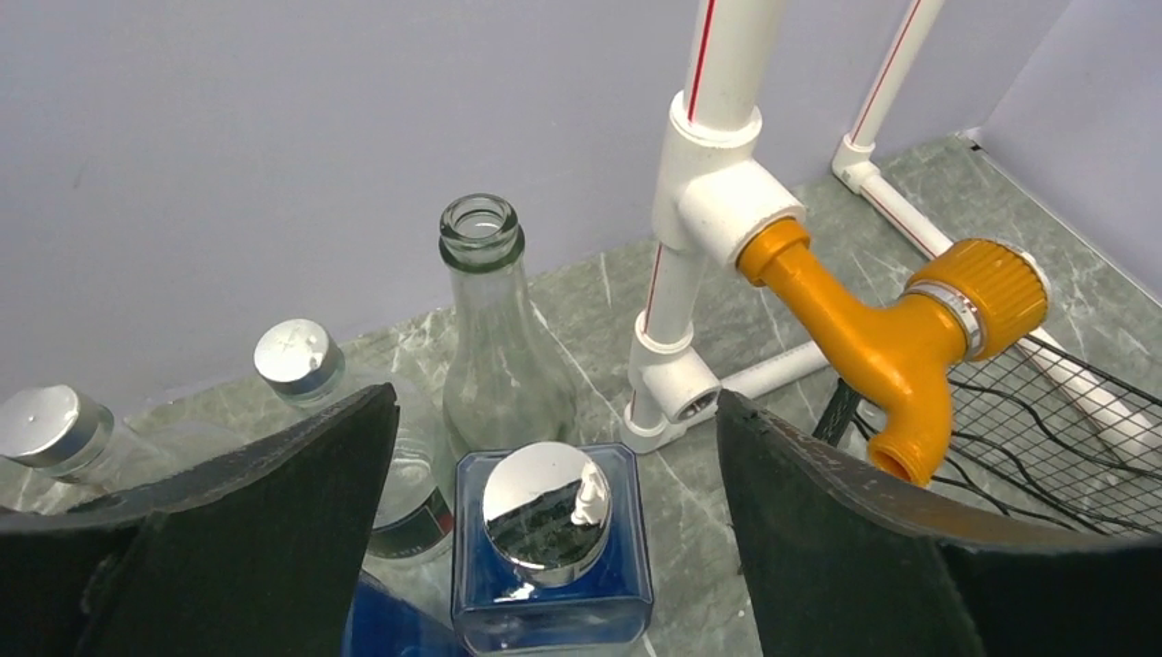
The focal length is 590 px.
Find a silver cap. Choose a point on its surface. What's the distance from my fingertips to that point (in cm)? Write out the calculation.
Where the fingertips would meet: at (555, 401), depth ≈ 14.9 cm
Silver cap: at (546, 503), depth ≈ 15.3 cm
Forward = object depth - fingertip depth = 15.3 - 14.9 = 0.4 cm
Right of the fingertips ≈ -0.3 cm
Down from the fingertips ≈ 2.7 cm
Distance = √(forward² + right² + down²) = √(0.4² + (-0.3)² + 2.7²) = 2.7 cm
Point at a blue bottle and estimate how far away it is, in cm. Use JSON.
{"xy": [550, 560], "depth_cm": 15.1}
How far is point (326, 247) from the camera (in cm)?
45.7
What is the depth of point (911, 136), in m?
0.683
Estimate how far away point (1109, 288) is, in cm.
58.9
